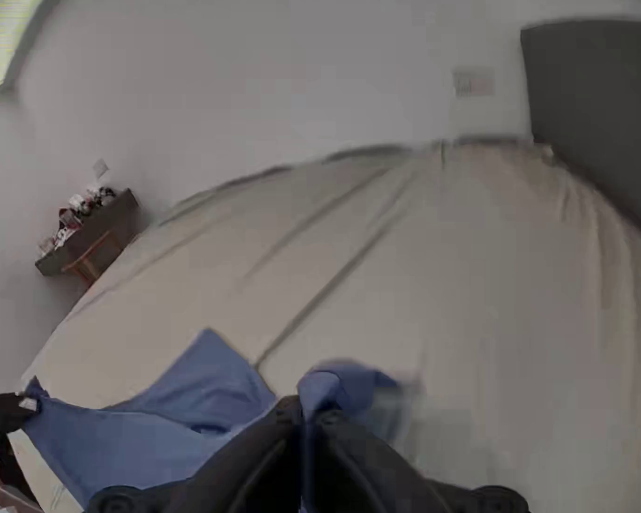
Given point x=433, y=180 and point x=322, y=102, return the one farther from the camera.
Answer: point x=322, y=102
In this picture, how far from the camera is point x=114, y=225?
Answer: roughly 134.7 cm
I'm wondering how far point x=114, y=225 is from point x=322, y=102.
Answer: roughly 140.6 cm
